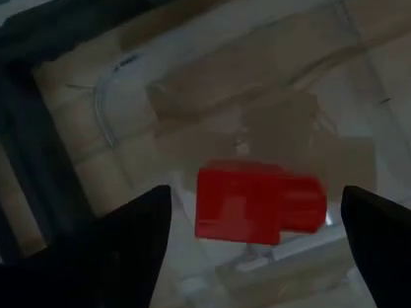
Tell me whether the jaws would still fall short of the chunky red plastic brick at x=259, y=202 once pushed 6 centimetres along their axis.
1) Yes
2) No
2
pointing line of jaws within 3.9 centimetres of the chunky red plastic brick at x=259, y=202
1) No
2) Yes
2
